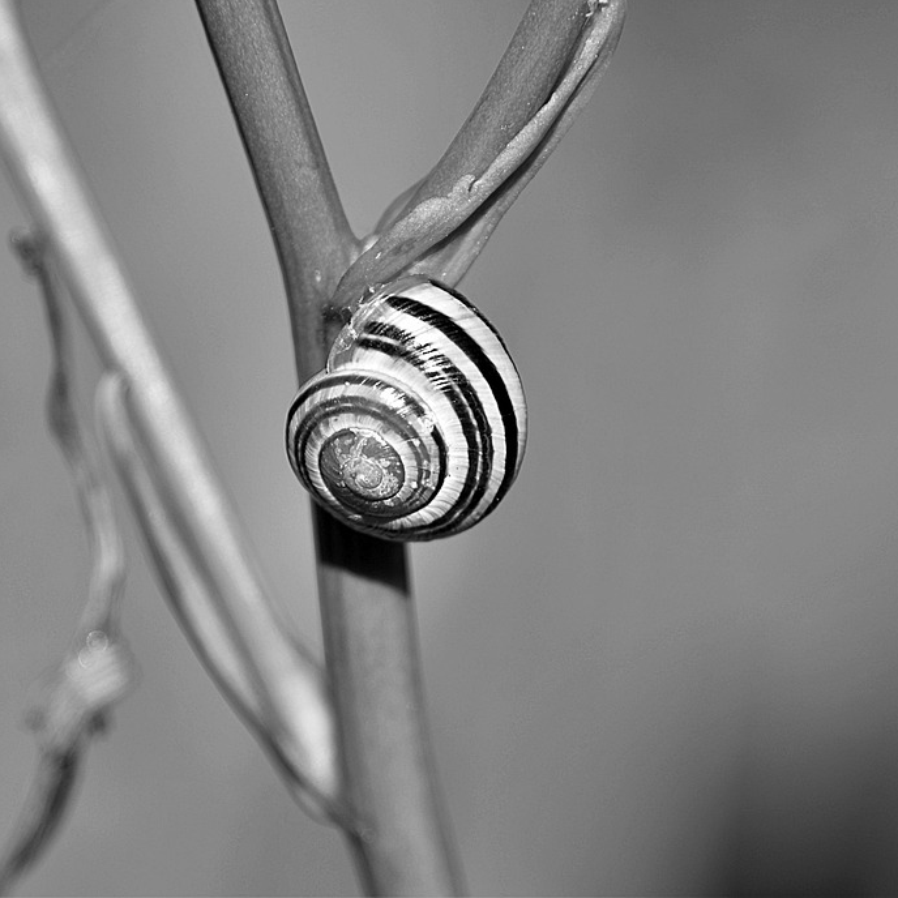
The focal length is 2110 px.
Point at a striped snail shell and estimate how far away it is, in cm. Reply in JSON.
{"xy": [411, 417], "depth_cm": 15.9}
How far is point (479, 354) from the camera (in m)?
0.16
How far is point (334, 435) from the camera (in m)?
0.15
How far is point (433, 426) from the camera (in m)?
0.16
